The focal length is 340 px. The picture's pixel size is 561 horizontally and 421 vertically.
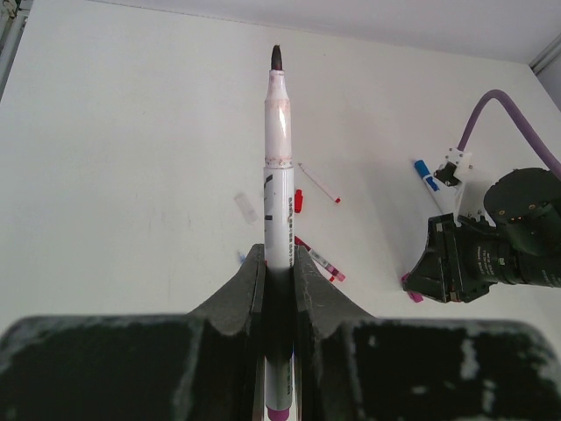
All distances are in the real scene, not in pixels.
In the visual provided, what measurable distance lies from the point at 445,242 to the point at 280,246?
329 millimetres

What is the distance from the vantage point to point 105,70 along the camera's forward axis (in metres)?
0.530

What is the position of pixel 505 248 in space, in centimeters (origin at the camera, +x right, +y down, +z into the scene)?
(22.2, 3.7, 33.7)

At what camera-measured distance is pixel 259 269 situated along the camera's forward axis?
4.39 inches

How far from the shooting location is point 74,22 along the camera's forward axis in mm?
565

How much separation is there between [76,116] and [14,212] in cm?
16.0

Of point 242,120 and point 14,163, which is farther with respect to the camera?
point 242,120

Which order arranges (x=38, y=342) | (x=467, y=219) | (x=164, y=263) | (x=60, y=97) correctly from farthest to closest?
(x=60, y=97) → (x=164, y=263) → (x=467, y=219) → (x=38, y=342)

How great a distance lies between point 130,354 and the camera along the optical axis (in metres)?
0.033

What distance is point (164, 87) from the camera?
1.779 ft

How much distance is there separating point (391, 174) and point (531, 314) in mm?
293

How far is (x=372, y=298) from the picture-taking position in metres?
0.451

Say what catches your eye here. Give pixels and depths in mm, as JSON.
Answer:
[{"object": "white pen", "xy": [279, 175], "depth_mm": 105}]

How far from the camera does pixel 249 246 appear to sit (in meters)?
0.445

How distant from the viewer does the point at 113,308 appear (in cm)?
37.1

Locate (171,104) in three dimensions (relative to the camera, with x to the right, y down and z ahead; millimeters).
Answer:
(-173, -165, 527)

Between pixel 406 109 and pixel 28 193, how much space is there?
0.630 metres

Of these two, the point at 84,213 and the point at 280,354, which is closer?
the point at 280,354
